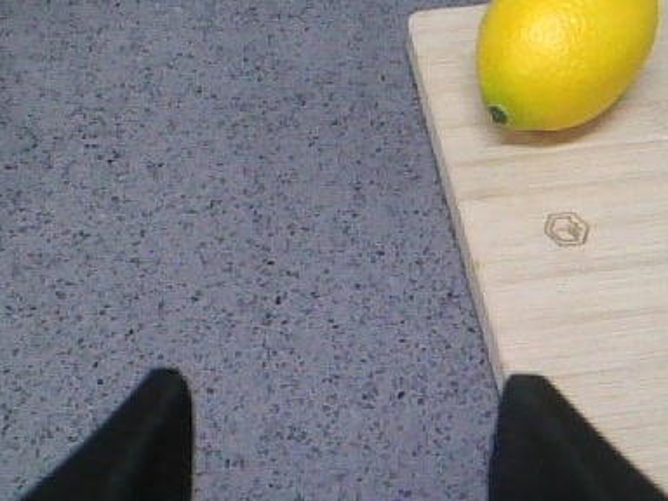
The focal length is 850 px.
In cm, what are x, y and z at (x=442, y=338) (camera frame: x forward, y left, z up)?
(33.5, -4.2, -3.4)

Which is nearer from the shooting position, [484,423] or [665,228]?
[484,423]

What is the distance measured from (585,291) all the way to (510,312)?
0.03m

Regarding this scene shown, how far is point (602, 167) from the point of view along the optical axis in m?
0.36

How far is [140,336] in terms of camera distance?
0.34m

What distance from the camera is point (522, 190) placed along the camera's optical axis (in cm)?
35.1

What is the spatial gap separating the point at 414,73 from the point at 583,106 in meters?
0.10

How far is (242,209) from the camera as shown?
14.62 inches

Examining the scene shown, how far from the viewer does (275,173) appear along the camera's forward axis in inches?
15.07

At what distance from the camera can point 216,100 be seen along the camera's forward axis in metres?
0.41

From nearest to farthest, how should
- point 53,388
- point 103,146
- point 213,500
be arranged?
1. point 213,500
2. point 53,388
3. point 103,146

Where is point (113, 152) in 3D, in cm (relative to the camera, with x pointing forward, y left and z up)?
(39.2, 10.1, 4.5)

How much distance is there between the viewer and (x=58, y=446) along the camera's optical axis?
31.5cm

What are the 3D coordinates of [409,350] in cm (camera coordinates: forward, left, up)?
(33.2, -2.9, -3.8)

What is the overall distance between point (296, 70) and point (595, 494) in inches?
13.96

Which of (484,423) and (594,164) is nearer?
(484,423)

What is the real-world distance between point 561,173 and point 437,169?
0.06 metres

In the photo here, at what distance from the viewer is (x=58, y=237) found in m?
0.37

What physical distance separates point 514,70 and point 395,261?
0.09m

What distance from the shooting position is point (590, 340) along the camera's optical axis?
0.31 meters

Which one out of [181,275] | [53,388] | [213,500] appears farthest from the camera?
[181,275]

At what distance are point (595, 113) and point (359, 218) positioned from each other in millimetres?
108

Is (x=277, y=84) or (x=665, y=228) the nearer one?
(x=665, y=228)
